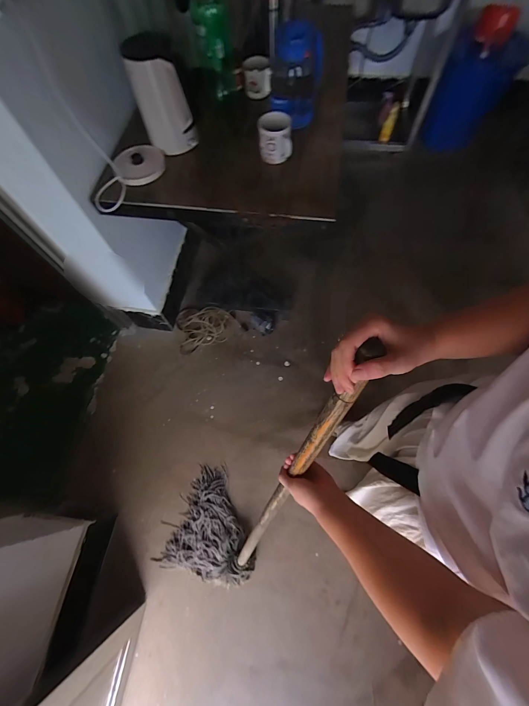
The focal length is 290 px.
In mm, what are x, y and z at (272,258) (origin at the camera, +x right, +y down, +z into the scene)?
(40, -472, 1480)

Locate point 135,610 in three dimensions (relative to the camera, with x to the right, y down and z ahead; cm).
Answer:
(-45.2, 89.9, 103.1)

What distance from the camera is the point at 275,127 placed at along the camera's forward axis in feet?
2.64

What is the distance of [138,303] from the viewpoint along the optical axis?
4.262 feet

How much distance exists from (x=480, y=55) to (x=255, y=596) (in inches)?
109.27

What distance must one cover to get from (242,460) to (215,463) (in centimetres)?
11.3

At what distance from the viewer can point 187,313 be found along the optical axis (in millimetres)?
1511

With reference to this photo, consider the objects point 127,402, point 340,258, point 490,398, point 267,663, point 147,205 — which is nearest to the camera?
point 490,398

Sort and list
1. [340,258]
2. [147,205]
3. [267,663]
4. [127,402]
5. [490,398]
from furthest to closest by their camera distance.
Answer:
[340,258]
[127,402]
[267,663]
[147,205]
[490,398]

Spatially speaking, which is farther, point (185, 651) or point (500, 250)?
point (500, 250)

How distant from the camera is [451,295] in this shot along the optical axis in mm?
1763

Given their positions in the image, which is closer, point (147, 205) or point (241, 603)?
point (147, 205)

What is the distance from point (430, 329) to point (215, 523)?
1.10 metres

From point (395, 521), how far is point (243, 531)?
834mm

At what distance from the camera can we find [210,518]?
3.739 ft

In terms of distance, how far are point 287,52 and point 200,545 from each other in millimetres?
1550

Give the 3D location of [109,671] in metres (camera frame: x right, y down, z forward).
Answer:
(-0.482, 0.990, 0.915)

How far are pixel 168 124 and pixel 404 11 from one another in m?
1.40

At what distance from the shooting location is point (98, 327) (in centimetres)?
152.0

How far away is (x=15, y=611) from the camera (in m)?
0.76

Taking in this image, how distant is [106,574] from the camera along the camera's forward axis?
3.443ft

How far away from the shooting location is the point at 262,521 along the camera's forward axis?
70.3cm
